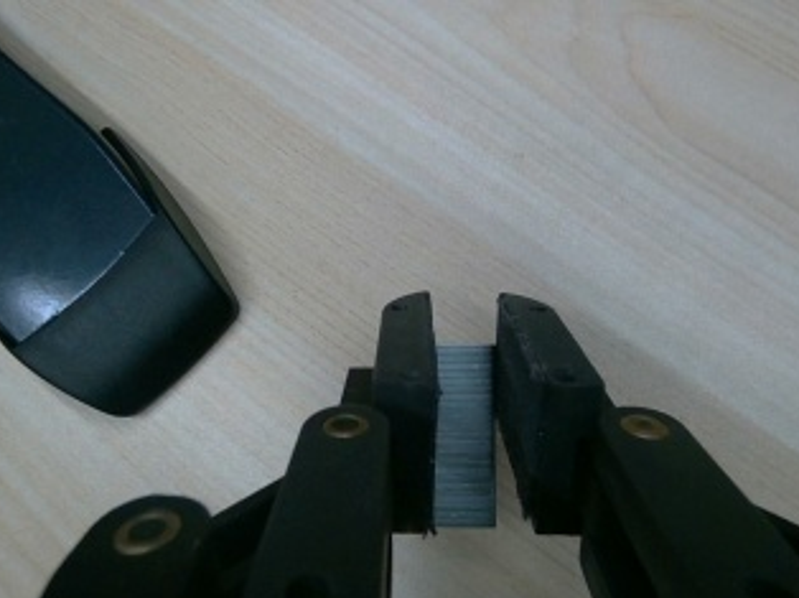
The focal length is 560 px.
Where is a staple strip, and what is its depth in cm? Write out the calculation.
Location: (464, 433)
Edge pixels: (464, 347), (464, 525)
Apparent size = 525 - 347 = 178 px
True size ≈ 3.0 cm
Distance from the camera = focal length × true size / apparent size = 560 × 3.0 / 178 = 9.4 cm
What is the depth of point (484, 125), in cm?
14.0
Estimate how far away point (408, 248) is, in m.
0.135
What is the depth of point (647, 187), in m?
0.133
